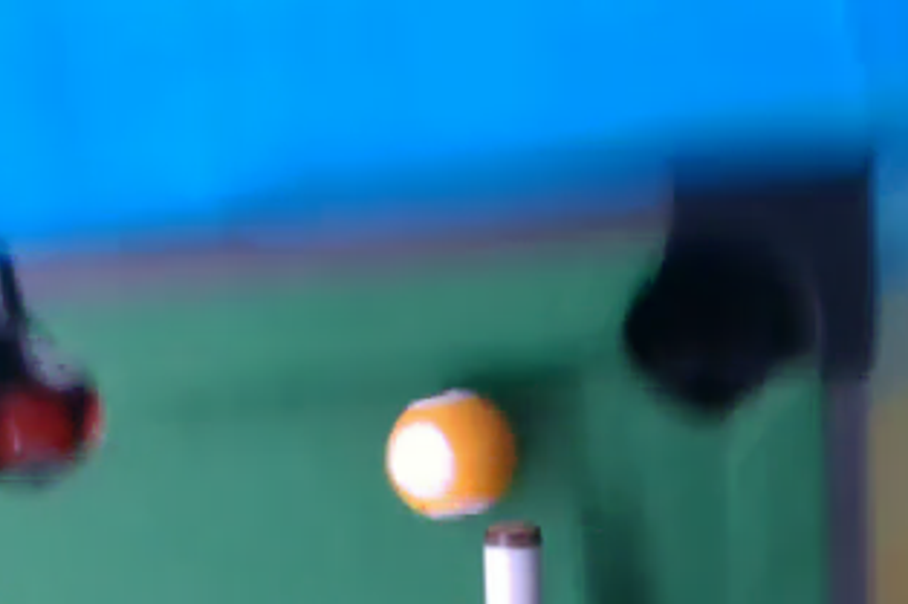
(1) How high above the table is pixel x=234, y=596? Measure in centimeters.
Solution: roughly 0.0 cm
